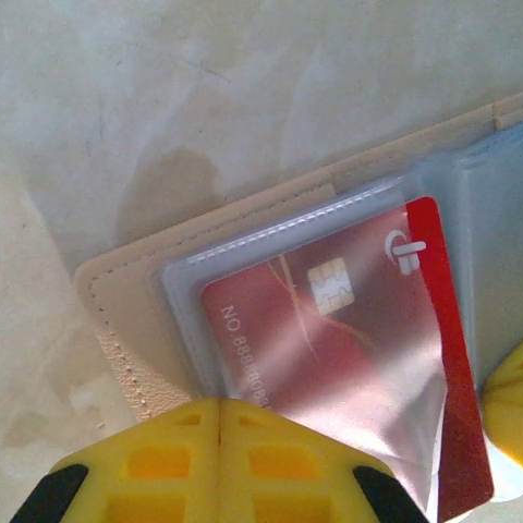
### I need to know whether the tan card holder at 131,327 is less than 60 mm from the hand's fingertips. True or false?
True

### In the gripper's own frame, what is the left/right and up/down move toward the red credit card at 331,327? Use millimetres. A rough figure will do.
24 mm right, then 19 mm up

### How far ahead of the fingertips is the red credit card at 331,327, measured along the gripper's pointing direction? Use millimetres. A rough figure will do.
9 mm

